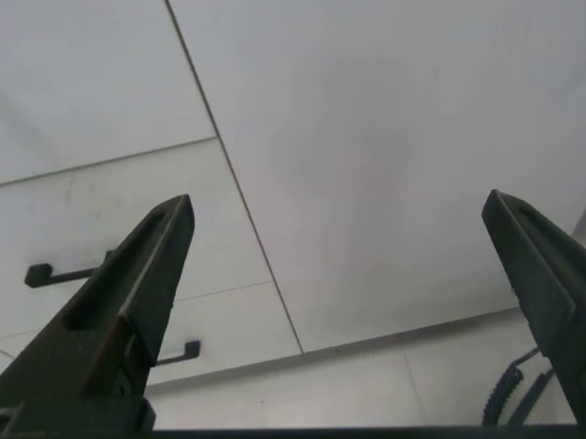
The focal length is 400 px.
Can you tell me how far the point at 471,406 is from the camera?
0.634 m

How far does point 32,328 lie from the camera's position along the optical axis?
49.8 cm

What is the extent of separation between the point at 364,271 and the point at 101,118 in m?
0.323

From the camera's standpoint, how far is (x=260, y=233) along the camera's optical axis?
408 mm

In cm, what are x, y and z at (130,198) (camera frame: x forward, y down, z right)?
(35.5, -1.8, -14.1)

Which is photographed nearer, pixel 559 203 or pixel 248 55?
pixel 248 55

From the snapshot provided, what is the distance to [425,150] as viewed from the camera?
0.358 m

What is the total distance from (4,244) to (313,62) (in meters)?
0.328

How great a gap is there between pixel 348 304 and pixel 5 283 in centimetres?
39.2

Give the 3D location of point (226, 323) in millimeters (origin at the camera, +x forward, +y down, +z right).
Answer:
(535, 138, -88)

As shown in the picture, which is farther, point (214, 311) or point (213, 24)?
point (214, 311)

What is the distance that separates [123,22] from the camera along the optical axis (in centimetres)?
25.0

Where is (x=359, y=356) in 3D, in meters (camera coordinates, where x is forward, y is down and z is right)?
(0.720, 0.248, 0.120)

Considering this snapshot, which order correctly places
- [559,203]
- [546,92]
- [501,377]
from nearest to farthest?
1. [546,92]
2. [559,203]
3. [501,377]

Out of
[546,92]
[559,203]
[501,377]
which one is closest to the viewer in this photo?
[546,92]

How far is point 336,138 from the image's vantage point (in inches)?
13.12

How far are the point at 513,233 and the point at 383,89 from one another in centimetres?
22.1

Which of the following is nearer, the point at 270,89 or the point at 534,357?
the point at 270,89

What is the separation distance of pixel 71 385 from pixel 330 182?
315 millimetres

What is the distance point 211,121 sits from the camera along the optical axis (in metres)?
0.307

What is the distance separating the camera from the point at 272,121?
31.3 centimetres

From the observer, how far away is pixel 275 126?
317 millimetres
